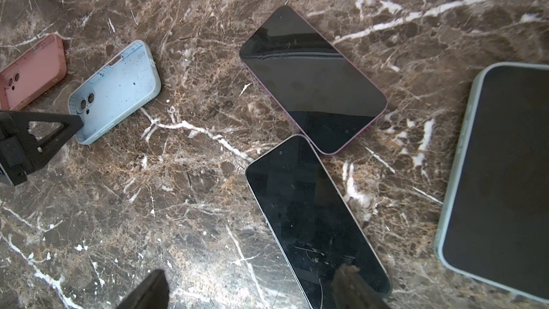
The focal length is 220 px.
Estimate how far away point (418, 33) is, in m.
0.191
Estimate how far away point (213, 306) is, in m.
0.225
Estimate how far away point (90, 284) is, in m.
0.280
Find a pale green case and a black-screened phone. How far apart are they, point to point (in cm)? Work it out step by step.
Pale green case: pixel (507, 178), depth ≈ 15.8 cm
Black-screened phone: pixel (315, 219), depth ≈ 19.4 cm
Gap across the image ≈ 13.5 cm
Depth gap = 19.4 - 15.8 = 3.6 cm
Total distance = √(gap across the image² + depth gap²) = √(13.5² + 3.6²) = 14.0 cm
